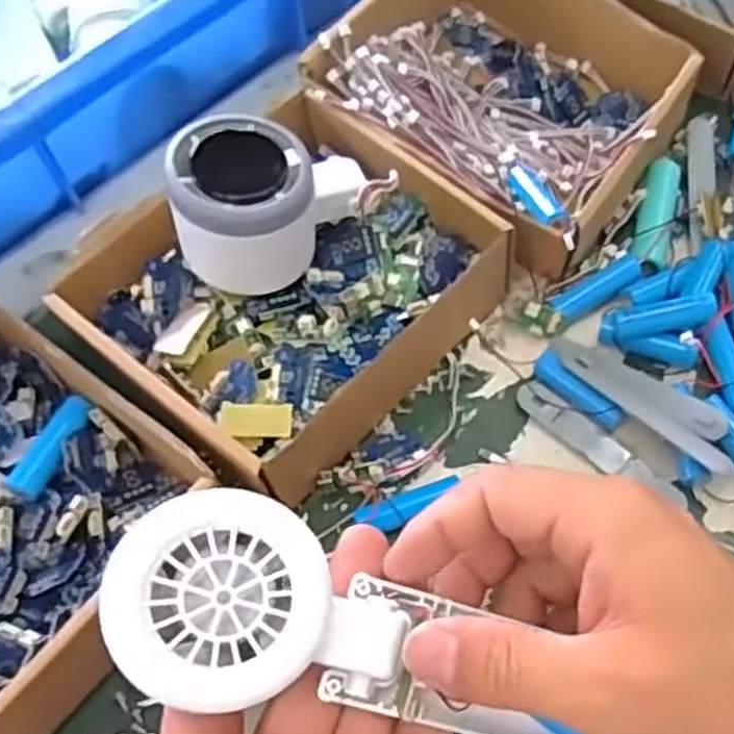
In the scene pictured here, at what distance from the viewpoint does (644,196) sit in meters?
0.430

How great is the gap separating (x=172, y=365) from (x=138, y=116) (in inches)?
6.05

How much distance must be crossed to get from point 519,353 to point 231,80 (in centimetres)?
23.5

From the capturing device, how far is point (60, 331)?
0.381 m

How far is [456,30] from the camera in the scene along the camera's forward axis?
50.3 cm

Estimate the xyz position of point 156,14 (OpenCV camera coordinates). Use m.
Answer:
(-0.095, -0.166, 0.442)

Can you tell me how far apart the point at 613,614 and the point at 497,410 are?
0.180 m

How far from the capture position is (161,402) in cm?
36.0

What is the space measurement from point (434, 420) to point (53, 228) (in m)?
0.224

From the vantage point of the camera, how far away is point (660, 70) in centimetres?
45.1

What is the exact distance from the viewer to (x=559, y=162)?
0.441 metres

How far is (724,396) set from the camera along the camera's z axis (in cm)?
37.1

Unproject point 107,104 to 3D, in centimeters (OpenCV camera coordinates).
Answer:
(-12.1, -12.4, 44.8)

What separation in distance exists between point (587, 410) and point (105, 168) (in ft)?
0.934

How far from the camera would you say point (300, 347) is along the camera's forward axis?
384mm

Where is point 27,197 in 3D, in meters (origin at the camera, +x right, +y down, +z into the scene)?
(-0.163, -0.080, 0.455)

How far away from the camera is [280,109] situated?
43.9 cm

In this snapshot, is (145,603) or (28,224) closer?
(145,603)

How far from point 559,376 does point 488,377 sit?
36 millimetres
